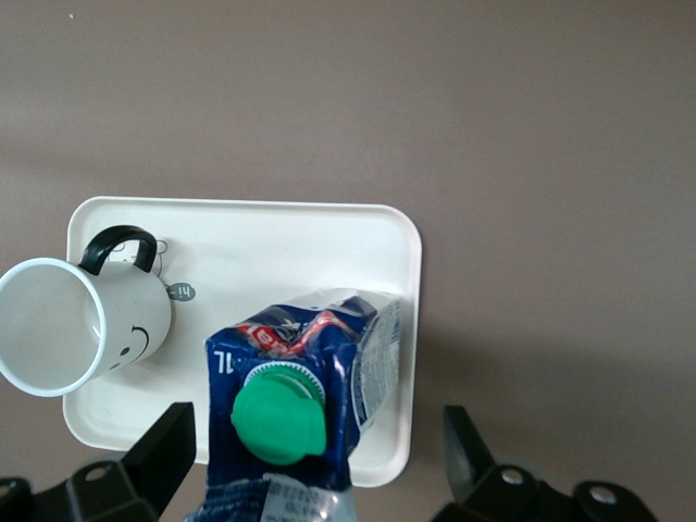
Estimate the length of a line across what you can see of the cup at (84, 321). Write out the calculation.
Physical span ≈ 8.3 cm
Endpoints: (60, 260), (104, 372)
Span in the image = √((104 − 60)² + (372 − 260)²) = 120 px
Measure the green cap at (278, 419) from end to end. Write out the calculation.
Physical span ≈ 3.4 cm
Endpoints: (278, 362), (278, 464)
Span in the image = 464 − 362 = 102 px
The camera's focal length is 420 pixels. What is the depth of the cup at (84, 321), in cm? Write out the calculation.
Distance from the camera = focal length × physical span ÷ span in the image = 420 × 8.3 ÷ 120 = 29.1 cm
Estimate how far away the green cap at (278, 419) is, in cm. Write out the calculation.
Distance from the camera = focal length × physical span ÷ span in the image = 420 × 3.4 ÷ 102 = 14.0 cm
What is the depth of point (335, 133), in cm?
33.8
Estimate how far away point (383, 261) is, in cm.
33.0
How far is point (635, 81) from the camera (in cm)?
30.1
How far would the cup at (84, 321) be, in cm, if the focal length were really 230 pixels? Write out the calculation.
Distance from the camera = focal length × physical span ÷ span in the image = 230 × 8.3 ÷ 120 = 15.9 cm
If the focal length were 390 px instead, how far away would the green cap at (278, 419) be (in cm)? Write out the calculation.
Distance from the camera = focal length × physical span ÷ span in the image = 390 × 3.4 ÷ 102 = 13.0 cm
